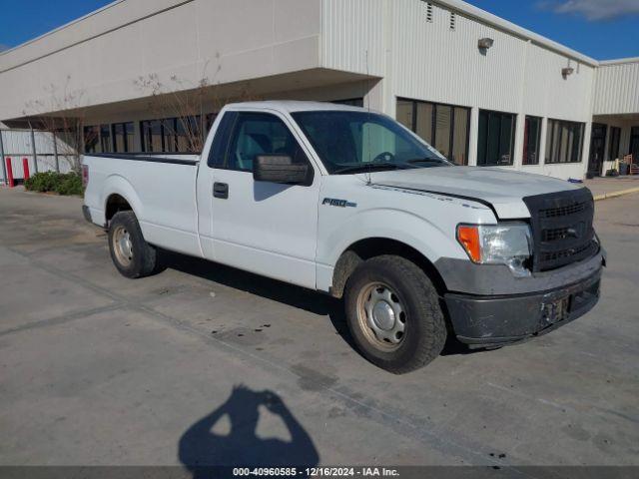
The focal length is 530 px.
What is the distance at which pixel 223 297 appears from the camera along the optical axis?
5.96 m

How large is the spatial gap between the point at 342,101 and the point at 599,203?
28.3 ft

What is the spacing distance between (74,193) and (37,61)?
11649mm

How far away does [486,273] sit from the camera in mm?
3357

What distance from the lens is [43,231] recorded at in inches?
430

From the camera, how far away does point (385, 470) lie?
9.40ft

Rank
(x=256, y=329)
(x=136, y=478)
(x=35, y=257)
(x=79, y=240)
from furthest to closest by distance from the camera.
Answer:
(x=79, y=240) > (x=35, y=257) > (x=256, y=329) > (x=136, y=478)

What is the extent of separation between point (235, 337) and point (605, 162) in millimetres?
31821

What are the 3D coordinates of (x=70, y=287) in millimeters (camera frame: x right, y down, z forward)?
(-3047, 592, 6430)

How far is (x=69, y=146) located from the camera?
25.7m

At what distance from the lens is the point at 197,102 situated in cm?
1730

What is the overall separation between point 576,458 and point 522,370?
3.78ft

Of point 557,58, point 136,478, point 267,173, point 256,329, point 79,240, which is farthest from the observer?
point 557,58

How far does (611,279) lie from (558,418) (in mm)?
4055

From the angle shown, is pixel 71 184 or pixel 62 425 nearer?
pixel 62 425

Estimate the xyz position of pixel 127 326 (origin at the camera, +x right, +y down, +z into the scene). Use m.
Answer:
(-1.84, 0.84, 5.04)

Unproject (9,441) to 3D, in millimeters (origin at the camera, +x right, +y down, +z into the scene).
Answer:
(-1849, 1206, 3135)

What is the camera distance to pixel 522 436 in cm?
317

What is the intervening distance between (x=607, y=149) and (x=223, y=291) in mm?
31255

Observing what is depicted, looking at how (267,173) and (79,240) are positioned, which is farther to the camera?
(79,240)

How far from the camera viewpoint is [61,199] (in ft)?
57.3

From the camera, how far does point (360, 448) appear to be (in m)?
3.05

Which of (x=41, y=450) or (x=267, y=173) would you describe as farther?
(x=267, y=173)
